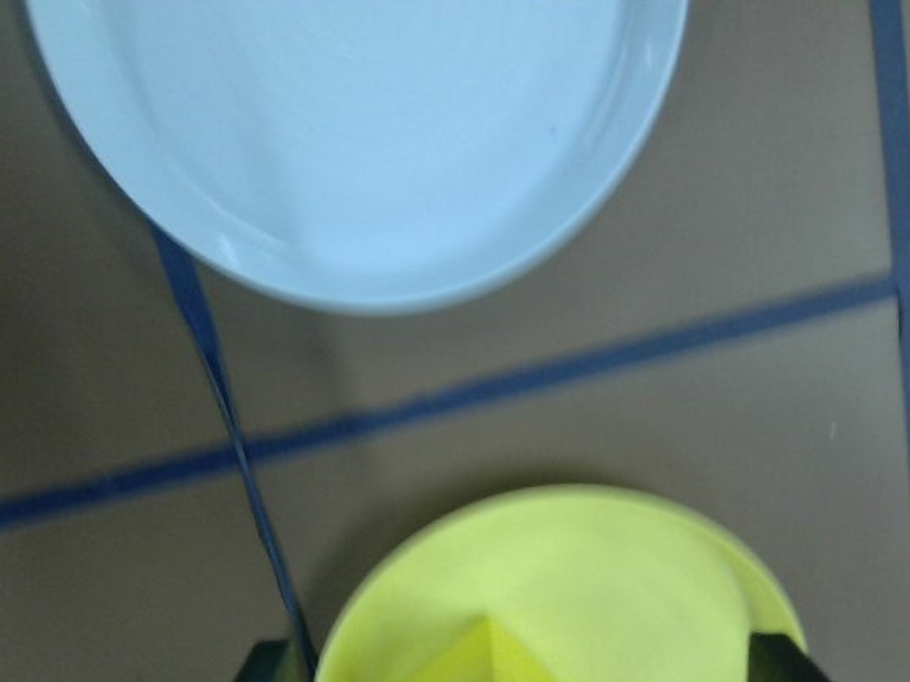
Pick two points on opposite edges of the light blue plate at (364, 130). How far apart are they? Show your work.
Actual size ≈ 16.4 cm
Edges: (96, 157), (634, 157)
Size in pixels = 634 - 96 = 538 px
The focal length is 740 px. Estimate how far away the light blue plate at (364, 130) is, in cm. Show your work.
Distance from the camera = focal length · actual size / size in pixels = 740 · 16.4 / 538 = 22.6 cm
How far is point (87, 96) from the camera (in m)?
0.22
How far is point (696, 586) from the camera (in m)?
0.28
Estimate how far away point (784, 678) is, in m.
0.13
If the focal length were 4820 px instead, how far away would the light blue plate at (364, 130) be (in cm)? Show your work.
Distance from the camera = focal length · actual size / size in pixels = 4820 · 16.4 / 538 = 146.9 cm
